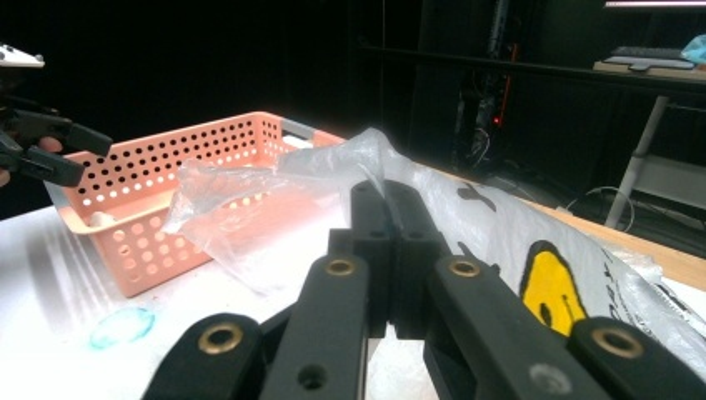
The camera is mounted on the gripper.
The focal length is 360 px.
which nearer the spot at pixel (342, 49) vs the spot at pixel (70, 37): The spot at pixel (70, 37).
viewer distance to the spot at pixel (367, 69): 1.5 metres.
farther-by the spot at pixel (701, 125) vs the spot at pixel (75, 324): 0.9 metres.
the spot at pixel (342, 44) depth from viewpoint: 1.4 metres.
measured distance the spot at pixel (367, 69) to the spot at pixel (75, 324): 1.4 metres.
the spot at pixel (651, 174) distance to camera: 1.4 metres.
